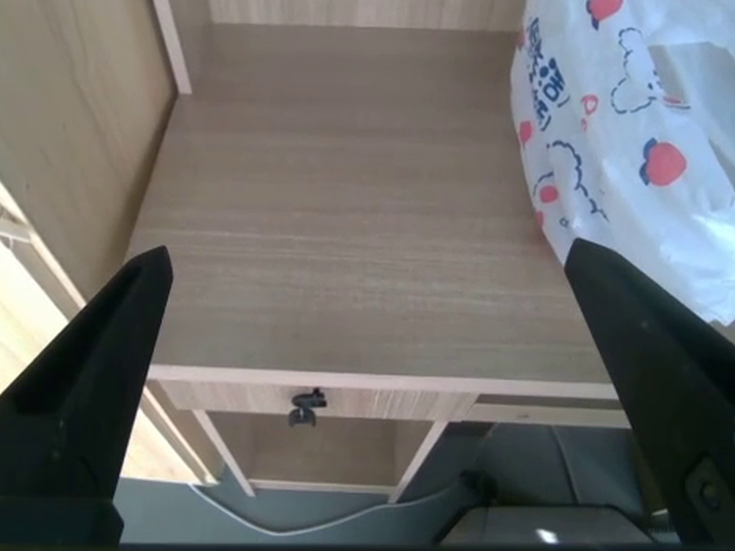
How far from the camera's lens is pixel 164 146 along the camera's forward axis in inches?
19.87

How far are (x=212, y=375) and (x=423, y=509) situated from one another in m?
0.736

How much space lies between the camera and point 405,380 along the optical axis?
1.301 feet

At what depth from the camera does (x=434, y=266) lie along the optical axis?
45.5 centimetres

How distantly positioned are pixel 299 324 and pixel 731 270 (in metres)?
0.289

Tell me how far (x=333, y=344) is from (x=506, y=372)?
0.132 m

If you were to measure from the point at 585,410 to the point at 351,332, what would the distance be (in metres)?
0.254

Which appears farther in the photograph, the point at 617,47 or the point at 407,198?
the point at 407,198

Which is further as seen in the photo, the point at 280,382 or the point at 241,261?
the point at 241,261

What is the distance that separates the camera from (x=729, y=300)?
36.1 centimetres

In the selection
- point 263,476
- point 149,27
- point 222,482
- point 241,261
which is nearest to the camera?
point 241,261

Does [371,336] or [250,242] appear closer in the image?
[371,336]

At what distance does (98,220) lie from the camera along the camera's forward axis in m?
0.420

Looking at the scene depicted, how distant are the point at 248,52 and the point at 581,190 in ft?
1.357

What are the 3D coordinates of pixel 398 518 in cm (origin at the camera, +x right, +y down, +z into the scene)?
(5.3, 45.3, 97.1)

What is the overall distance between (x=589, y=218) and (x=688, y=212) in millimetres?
81

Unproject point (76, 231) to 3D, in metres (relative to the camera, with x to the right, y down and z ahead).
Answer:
(-0.230, -0.035, 0.388)

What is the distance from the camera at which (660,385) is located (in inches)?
3.94

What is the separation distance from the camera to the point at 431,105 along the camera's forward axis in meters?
0.580

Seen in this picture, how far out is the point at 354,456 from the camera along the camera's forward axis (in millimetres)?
925

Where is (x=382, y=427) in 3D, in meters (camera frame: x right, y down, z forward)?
(0.023, 0.279, 0.957)

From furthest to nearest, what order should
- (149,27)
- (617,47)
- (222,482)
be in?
(222,482), (149,27), (617,47)

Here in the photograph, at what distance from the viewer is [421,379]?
0.395 metres
